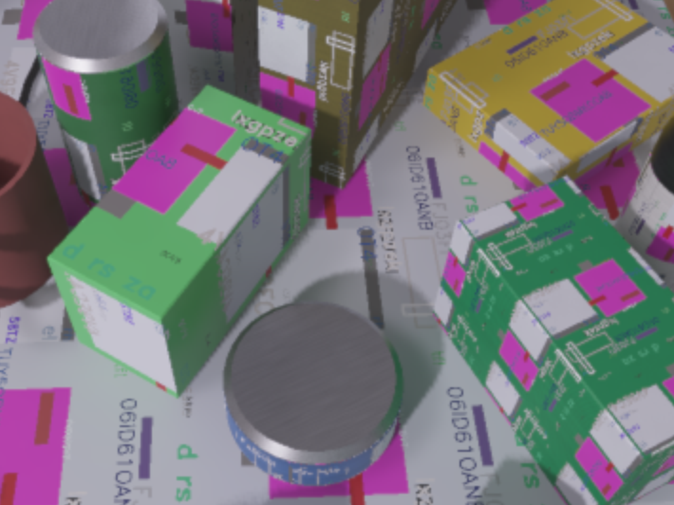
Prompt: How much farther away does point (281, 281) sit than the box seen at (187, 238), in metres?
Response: approximately 0.082 m

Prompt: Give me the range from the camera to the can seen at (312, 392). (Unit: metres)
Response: approximately 0.403 m

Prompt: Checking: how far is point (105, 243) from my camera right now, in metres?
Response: approximately 0.393 m

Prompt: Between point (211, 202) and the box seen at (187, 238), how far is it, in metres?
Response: approximately 0.024 m

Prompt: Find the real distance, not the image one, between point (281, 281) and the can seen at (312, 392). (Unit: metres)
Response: approximately 0.092 m

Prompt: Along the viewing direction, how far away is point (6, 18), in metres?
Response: approximately 0.596 m

